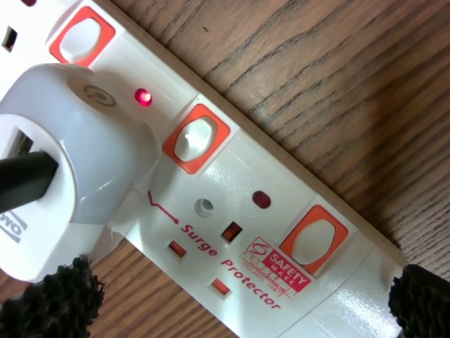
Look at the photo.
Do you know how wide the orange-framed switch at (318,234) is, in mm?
20 mm.
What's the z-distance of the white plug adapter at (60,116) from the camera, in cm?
7.8 cm.
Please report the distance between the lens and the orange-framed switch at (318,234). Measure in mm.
106 mm.
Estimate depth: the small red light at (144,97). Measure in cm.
10.7 cm.
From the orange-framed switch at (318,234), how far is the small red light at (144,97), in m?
0.077 m.
